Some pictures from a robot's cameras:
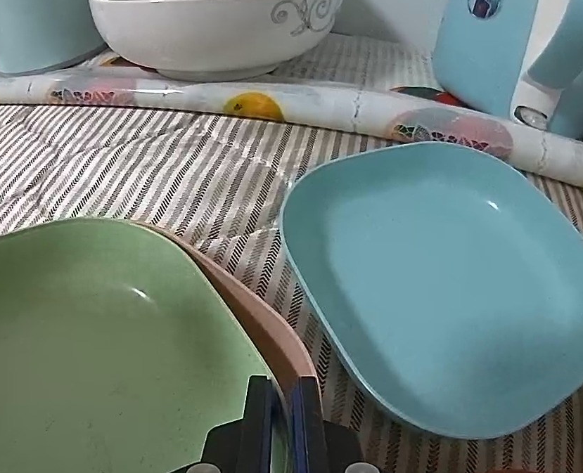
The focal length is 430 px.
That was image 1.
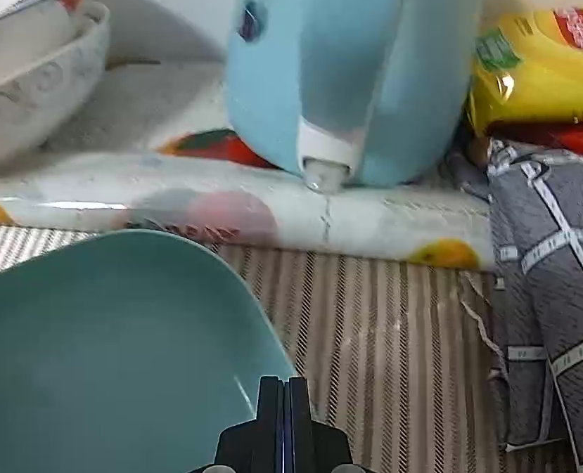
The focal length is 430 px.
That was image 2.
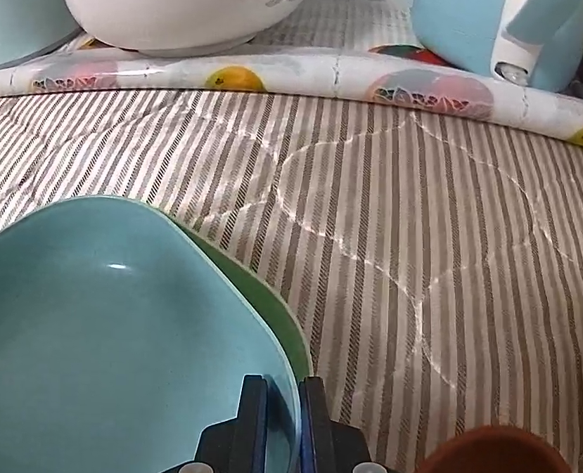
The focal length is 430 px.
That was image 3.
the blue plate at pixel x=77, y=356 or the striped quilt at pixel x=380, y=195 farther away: The striped quilt
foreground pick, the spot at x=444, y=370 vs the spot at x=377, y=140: The spot at x=444, y=370
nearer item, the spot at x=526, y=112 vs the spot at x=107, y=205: The spot at x=107, y=205
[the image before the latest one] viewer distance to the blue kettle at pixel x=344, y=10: 115 mm
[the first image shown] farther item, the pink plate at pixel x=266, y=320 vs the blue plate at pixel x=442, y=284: The blue plate
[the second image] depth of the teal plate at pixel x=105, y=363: 144 mm
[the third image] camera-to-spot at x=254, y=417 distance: 91 mm
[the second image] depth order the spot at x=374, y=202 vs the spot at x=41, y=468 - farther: The spot at x=374, y=202
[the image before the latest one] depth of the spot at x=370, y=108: 163 mm
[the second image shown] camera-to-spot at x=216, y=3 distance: 305 mm
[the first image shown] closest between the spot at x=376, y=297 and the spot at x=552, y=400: The spot at x=552, y=400
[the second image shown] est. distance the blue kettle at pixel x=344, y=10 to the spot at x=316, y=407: 145 mm
